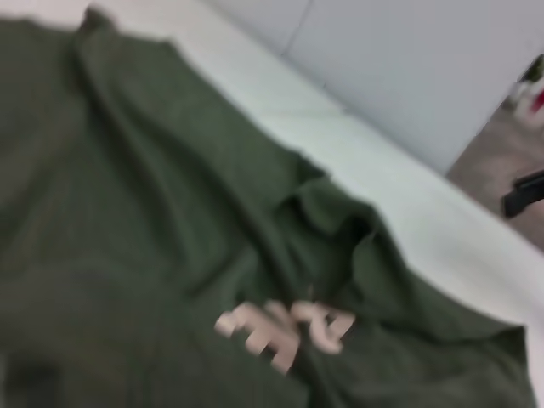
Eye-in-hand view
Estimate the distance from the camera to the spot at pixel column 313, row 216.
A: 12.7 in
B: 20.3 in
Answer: B
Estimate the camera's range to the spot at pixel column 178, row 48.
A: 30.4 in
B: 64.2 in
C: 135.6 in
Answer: A
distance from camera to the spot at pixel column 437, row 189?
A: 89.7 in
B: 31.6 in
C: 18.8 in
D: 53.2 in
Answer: B
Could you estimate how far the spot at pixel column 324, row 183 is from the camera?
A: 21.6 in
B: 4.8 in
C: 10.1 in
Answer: A
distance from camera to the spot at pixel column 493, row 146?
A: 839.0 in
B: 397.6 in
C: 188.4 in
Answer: C
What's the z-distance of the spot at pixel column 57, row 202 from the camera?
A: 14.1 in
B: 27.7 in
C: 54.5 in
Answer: A
